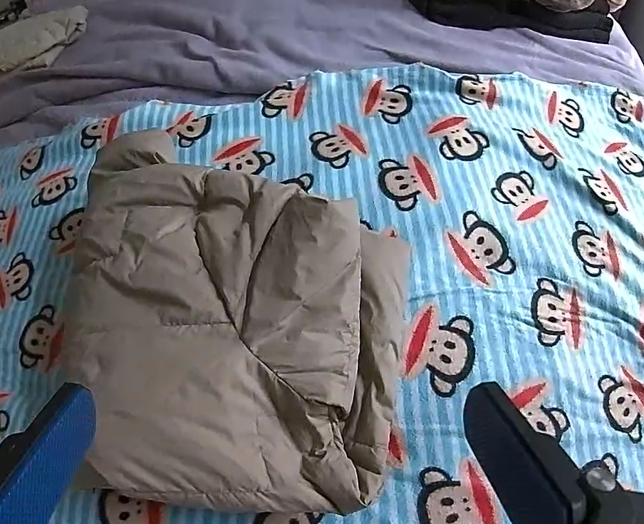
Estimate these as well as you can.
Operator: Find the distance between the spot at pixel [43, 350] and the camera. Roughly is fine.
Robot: 42 cm.
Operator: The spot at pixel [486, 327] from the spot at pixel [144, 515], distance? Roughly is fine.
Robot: 37 cm.
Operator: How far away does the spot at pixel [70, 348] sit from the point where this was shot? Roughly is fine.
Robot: 32 cm.
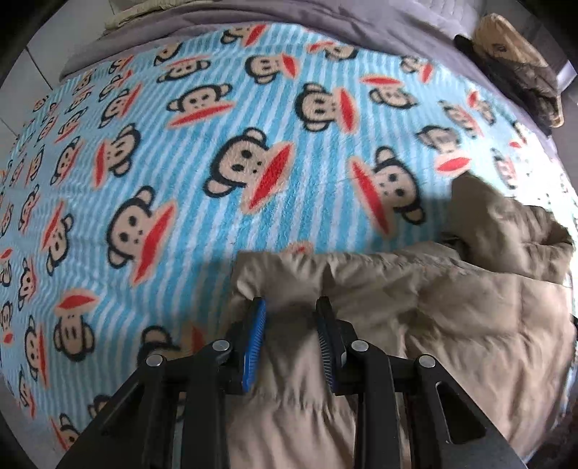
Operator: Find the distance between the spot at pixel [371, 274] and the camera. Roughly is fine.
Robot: 12 cm.
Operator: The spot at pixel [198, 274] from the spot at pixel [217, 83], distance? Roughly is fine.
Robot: 23 cm.
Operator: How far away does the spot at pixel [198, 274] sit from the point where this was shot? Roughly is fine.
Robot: 16 cm.
